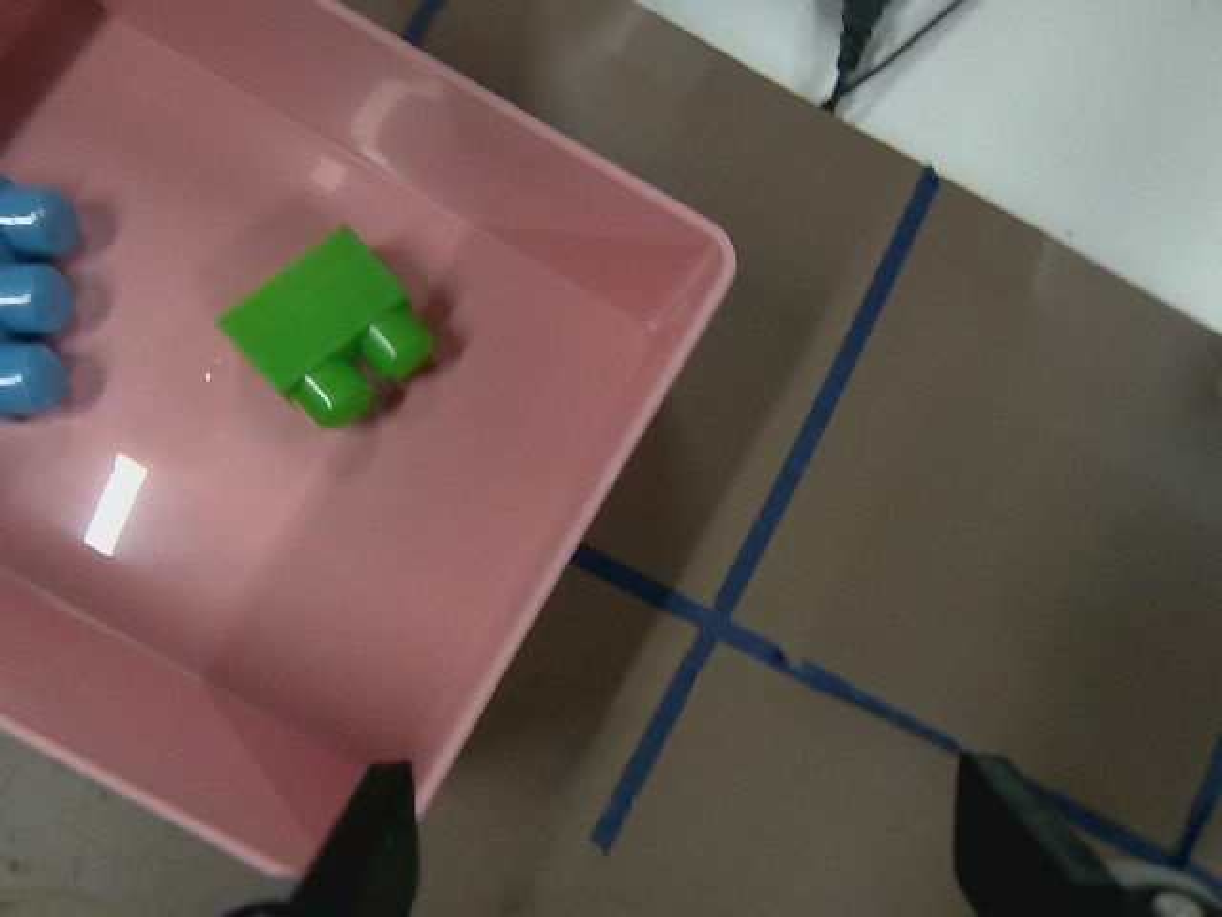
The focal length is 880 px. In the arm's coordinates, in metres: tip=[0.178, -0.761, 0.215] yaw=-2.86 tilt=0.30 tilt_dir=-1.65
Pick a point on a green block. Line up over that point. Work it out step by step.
Green block: at (333, 310)
Spot straight below the gripper: (592, 694)
Gap right in the picture ≈ -0.102 m
Gap up in the picture ≈ 0.148 m
Picture right, in the arm's axes = (cos(yaw), sin(yaw)) = (cos(-2.86), sin(-2.86)) = (-0.961, -0.278)
Picture up, in the arm's axes = (-sin(yaw), cos(yaw)) = (0.278, -0.961)
Move = gap right · picture right + gap up · picture up = -0.102 · (-0.961, -0.278) + 0.148 · (0.278, -0.961) = (0.139, -0.114) m
Target = tip + move = (0.178, -0.761) + (0.139, -0.114) = (0.317, -0.875) m
Length of the move = √(0.139² + (-0.114)²) = 0.180 m
Lined up before the move (within 0.02 m)? 0.180 ≥ 0.02, so no
